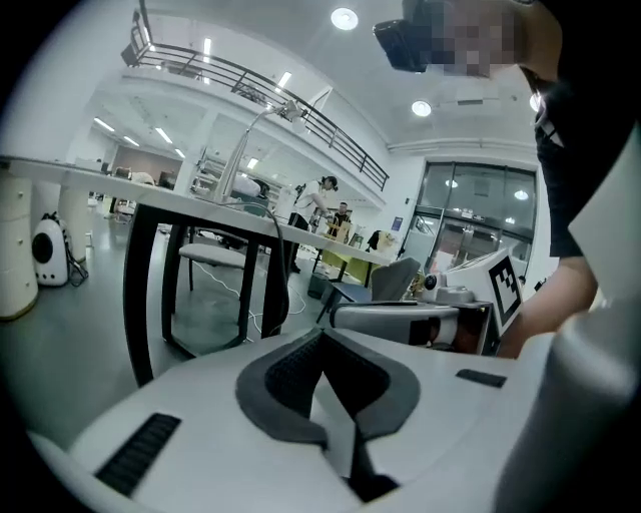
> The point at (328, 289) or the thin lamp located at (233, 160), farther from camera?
The point at (328, 289), I'd say.
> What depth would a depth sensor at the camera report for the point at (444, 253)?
I'd estimate 3.52 m.
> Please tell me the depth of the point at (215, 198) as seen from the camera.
0.33 m.
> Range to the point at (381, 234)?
4.56 m, roughly.
